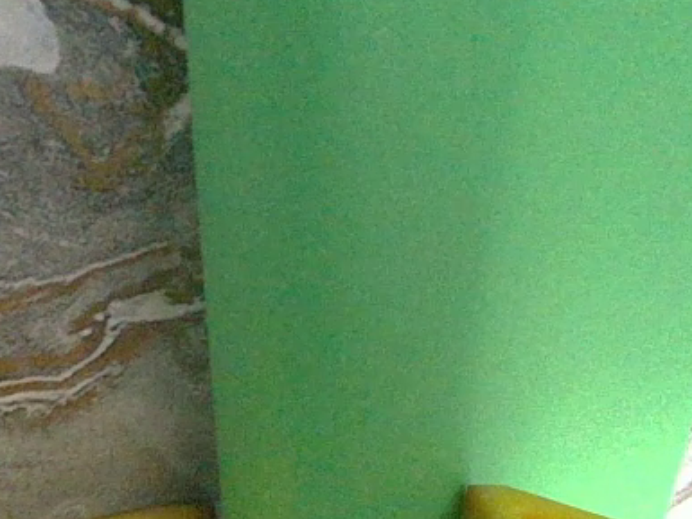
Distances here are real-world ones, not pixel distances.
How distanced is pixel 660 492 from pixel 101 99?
4.60 inches

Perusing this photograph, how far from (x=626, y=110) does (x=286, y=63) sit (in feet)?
0.154

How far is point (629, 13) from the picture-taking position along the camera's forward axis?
8.4 centimetres

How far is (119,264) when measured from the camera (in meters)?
0.071

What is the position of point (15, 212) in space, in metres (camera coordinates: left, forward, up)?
(0.031, 0.064, 0.004)

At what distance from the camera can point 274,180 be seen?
6.9cm

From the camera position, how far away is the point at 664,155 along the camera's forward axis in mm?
96

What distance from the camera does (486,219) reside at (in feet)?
0.273

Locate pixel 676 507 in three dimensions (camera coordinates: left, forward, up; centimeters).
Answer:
(-6.6, 14.2, -4.9)

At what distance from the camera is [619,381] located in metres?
0.108

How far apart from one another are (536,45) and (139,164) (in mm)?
45

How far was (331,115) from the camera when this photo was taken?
6.8 cm

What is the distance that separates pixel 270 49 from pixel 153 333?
0.033m

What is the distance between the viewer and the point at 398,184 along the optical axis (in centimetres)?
7.5

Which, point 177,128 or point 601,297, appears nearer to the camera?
point 177,128

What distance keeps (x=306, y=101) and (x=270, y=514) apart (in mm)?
47

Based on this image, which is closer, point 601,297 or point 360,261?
point 360,261

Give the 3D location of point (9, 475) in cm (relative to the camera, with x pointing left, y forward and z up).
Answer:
(3.7, 7.5, -2.3)

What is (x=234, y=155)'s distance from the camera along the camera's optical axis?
0.068m

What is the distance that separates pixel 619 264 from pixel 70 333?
7.2cm
